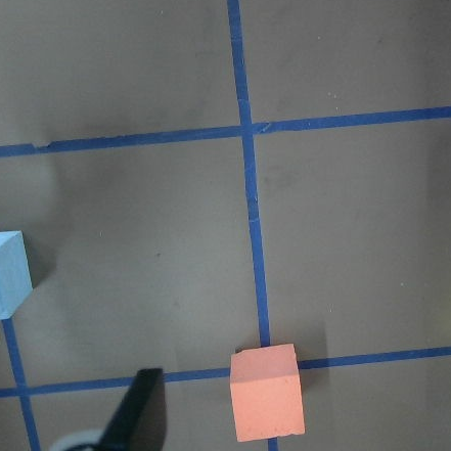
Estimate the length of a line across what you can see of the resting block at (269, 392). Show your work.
Actual size ≈ 6.0 cm
Edge pixels: (232, 397), (300, 388)
Size in pixels = √((300 − 232)² + (397 − 388)²) = 69 px
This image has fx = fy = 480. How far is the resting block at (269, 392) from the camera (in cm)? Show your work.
Depth = focal length × actual size ÷ size in pixels = 480 × 6.0 ÷ 69 = 41.7 cm
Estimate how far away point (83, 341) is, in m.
0.47
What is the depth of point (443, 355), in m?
0.48
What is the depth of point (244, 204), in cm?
44.1
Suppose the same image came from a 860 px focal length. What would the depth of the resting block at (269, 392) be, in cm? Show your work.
Depth = focal length × actual size ÷ size in pixels = 860 × 6.0 ÷ 69 = 74.8 cm
